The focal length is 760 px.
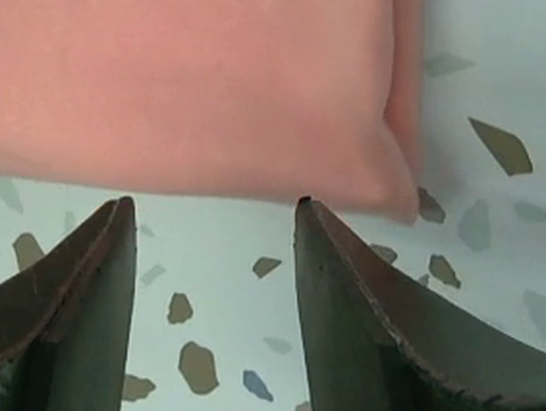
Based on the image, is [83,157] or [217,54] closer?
[217,54]

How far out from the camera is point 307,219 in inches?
5.31

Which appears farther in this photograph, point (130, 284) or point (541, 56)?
point (541, 56)

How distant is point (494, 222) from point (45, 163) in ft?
0.432

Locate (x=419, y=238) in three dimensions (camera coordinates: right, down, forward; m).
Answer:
(0.038, 0.008, 0.203)

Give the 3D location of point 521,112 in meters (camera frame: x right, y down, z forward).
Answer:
(0.058, -0.022, 0.181)

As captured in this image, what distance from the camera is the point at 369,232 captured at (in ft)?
0.682

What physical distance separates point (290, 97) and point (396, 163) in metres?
0.031

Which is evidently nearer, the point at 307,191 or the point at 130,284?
the point at 130,284

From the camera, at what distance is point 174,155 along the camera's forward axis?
21.2 cm

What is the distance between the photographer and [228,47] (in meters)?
0.195

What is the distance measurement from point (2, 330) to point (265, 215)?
13.9 cm

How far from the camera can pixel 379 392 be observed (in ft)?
0.247

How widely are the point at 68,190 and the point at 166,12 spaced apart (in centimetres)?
7.7

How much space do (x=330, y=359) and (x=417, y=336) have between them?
24mm

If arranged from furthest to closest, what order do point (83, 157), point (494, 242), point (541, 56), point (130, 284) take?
1. point (83, 157)
2. point (494, 242)
3. point (541, 56)
4. point (130, 284)

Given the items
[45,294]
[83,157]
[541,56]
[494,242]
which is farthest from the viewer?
[83,157]

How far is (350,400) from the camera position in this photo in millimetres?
91

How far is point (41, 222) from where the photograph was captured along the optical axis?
256mm

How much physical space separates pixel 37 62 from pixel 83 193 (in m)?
0.046

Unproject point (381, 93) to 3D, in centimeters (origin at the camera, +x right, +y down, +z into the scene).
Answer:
(2.6, -2.7, 18.2)

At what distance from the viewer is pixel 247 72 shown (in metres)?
0.195

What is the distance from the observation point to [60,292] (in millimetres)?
96
